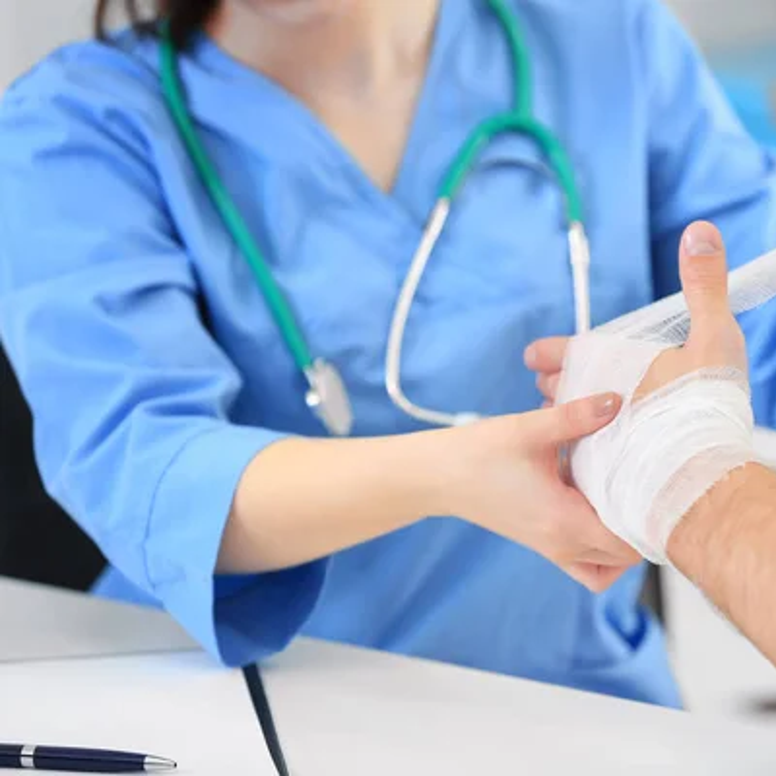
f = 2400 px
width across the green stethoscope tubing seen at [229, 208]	0.01 meters
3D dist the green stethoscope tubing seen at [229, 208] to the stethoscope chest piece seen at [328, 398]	0.15 meters
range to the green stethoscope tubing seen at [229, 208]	1.57 meters
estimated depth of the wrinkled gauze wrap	1.26 meters
